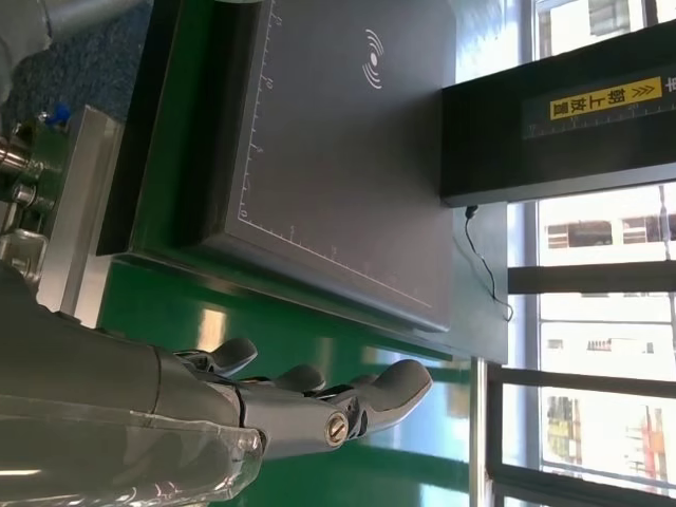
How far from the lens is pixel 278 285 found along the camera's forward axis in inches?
7.42

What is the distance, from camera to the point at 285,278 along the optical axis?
179 mm

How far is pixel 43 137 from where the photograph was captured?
0.490 ft

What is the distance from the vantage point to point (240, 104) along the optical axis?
15.5 centimetres

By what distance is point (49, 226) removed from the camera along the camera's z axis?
0.489ft
